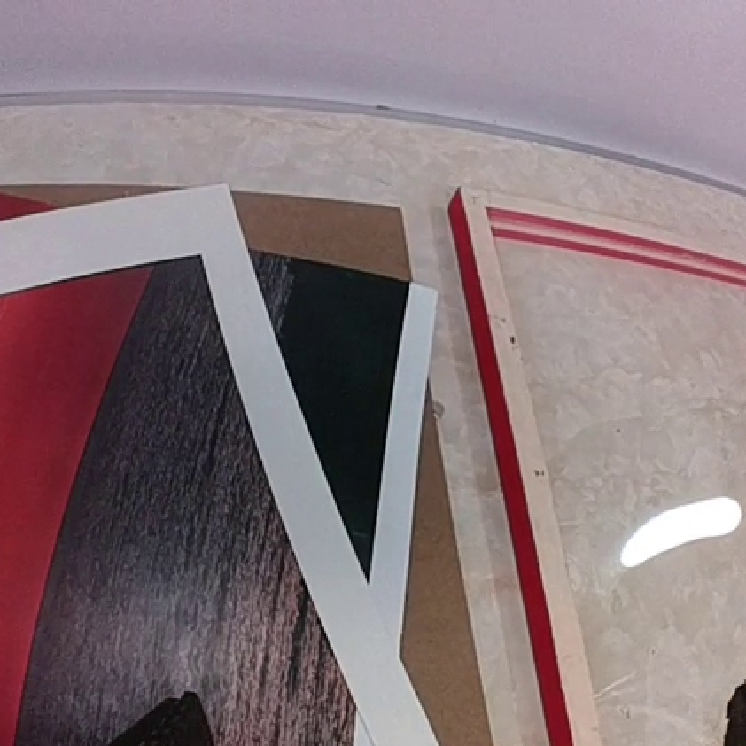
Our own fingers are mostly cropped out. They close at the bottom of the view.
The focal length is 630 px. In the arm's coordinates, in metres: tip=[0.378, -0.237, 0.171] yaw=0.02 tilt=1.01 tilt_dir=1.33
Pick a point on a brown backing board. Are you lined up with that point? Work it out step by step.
Brown backing board: at (310, 229)
Spot straight below the gripper: (315, 738)
Gap right in the picture ≈ -0.025 m
Gap up in the picture ≈ 0.259 m
Picture right, in the arm's axes = (cos(yaw), sin(yaw)) = (cos(0.02), sin(0.02)) = (1.000, 0.020)
Picture up, in the arm's axes = (-sin(yaw), cos(yaw)) = (-0.020, 1.000)
Move = gap right × picture right + gap up × picture up = -0.025 × (1.000, 0.020) + 0.259 × (-0.020, 1.000) = (-0.030, 0.259) m
Target = tip + move = (0.378, -0.237) + (-0.030, 0.259) = (0.348, 0.022) m
Distance to move = √((-0.030)² + 0.259²) = 0.261 m
Lined up (within 0.02 m)? 0.261 ≥ 0.02, so no
